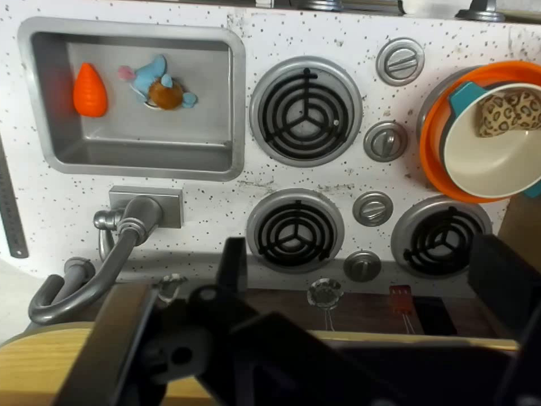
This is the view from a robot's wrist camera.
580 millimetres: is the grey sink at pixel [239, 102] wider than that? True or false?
False
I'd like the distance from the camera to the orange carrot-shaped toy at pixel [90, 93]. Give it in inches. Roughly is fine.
21 inches
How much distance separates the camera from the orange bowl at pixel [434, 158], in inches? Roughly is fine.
18 inches
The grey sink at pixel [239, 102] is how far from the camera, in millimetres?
495 millimetres
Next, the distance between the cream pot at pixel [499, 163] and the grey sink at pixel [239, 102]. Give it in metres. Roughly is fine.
0.32 metres
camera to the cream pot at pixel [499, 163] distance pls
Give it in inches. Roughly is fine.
19 inches
